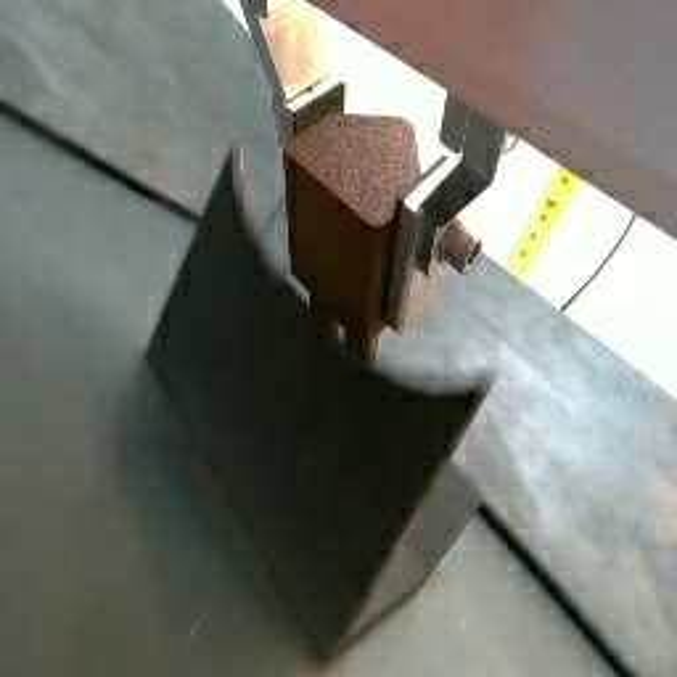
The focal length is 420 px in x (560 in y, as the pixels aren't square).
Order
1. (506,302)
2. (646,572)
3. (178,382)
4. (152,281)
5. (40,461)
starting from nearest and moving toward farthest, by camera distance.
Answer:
(40,461) → (178,382) → (152,281) → (646,572) → (506,302)

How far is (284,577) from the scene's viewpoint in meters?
0.127

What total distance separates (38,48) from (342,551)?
0.342 meters

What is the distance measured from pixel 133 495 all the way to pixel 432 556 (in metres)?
0.125

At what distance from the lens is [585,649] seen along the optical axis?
25.0cm

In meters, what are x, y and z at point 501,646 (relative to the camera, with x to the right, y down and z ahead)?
(0.078, 0.105, 0.187)

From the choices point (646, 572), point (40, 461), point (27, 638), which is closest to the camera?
point (27, 638)

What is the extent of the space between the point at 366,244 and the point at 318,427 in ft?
0.143

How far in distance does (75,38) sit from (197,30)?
0.450 feet

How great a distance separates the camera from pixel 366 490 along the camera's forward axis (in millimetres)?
115

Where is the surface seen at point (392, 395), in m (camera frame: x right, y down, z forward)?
(0.017, 0.011, 0.114)

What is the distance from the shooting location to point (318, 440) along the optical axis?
12.5cm

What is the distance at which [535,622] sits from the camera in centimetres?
23.1

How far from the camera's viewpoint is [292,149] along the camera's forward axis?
0.123 meters

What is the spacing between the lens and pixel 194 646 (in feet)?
0.316

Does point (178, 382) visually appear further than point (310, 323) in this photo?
Yes

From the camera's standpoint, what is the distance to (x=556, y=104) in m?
0.066

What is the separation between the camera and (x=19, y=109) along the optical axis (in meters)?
0.281

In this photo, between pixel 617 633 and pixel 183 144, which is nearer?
pixel 617 633

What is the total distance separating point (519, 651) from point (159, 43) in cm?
44.6

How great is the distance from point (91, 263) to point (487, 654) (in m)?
0.229

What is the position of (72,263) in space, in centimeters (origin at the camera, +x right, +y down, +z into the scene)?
(-12.2, -2.8, 19.4)

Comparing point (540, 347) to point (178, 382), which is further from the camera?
point (540, 347)
